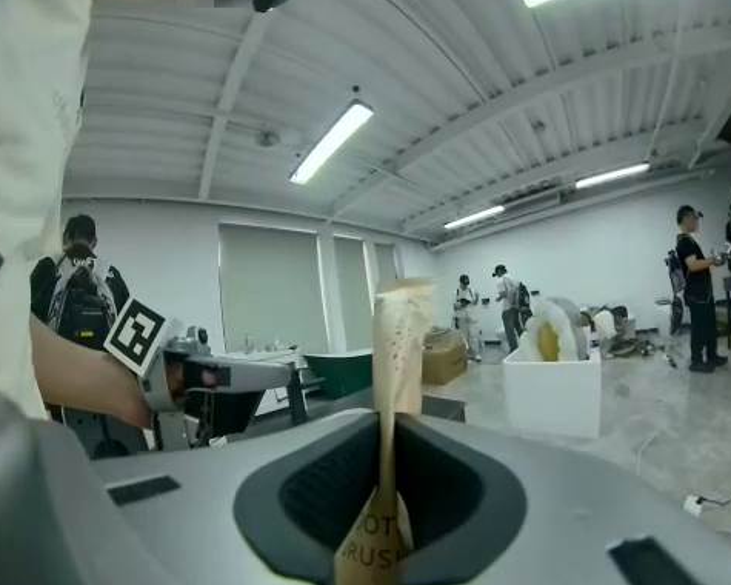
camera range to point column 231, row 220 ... 3.04 m
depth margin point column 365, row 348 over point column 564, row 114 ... 2.66 m
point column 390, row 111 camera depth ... 1.92 m
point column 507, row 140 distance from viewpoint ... 2.30 m
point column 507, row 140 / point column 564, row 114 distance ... 0.78 m
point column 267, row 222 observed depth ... 3.42 m
